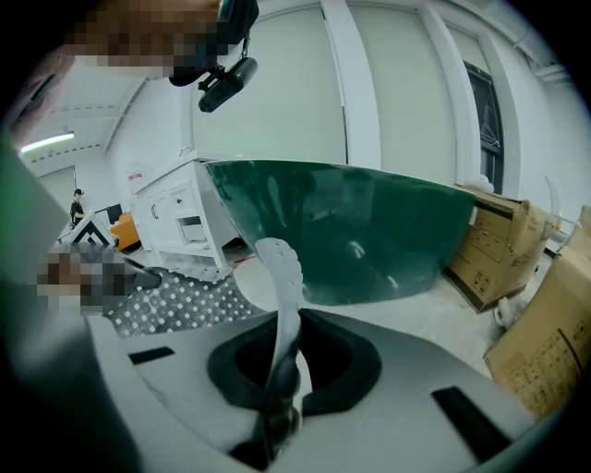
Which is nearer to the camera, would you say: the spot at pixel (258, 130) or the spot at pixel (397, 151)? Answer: It's the spot at pixel (397, 151).
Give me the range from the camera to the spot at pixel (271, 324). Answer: Close to 3.1 in.
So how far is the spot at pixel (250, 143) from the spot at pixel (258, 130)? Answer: Estimated: 5.5 in.
